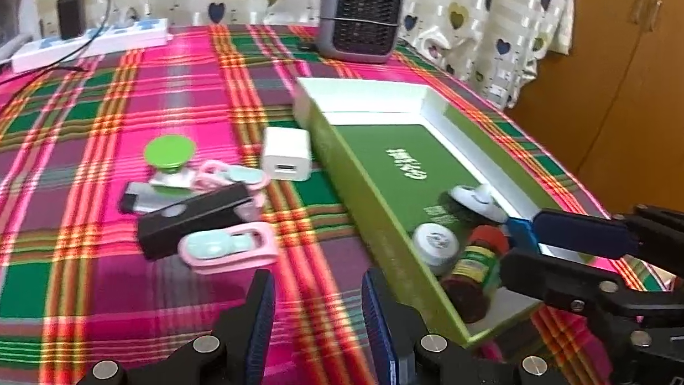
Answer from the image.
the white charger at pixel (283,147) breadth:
0.033 metres
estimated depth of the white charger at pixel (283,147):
0.232 metres
